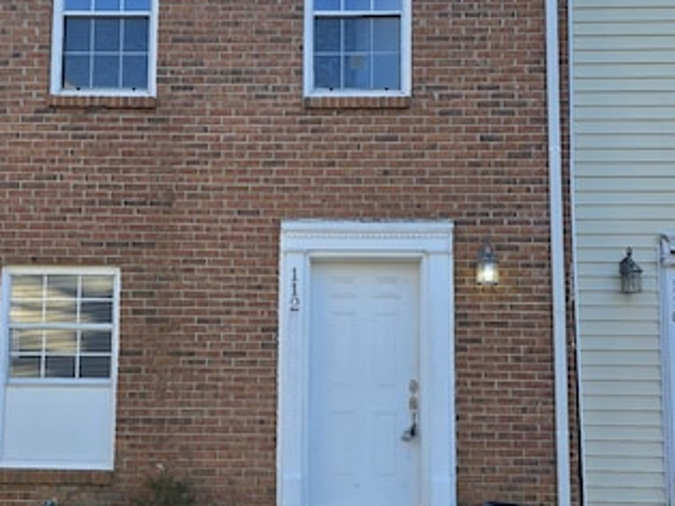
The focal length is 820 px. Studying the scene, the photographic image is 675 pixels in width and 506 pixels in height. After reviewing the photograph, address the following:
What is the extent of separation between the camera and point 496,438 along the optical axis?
6.50m

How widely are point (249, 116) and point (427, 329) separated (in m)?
2.29

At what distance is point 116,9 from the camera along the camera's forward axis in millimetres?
7055

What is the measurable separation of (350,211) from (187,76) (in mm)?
1793

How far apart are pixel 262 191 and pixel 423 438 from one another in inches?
94.0

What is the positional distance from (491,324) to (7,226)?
4065 mm

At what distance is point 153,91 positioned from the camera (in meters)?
6.90

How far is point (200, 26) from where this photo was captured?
6977 millimetres

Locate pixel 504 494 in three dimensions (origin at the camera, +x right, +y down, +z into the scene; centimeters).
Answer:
(131, 190, 643)

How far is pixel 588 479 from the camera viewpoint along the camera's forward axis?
6.98 m

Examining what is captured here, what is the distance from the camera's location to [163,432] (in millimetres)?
6470

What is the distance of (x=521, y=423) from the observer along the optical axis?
257 inches

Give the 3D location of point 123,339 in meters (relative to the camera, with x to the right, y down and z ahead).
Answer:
(-1.76, 0.71, 6.58)

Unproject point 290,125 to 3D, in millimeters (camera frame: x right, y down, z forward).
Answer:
(-403, -1056, 6867)

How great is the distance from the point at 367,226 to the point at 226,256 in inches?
46.6

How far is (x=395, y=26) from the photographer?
709 cm

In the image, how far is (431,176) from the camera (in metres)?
6.81

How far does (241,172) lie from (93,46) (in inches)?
68.2
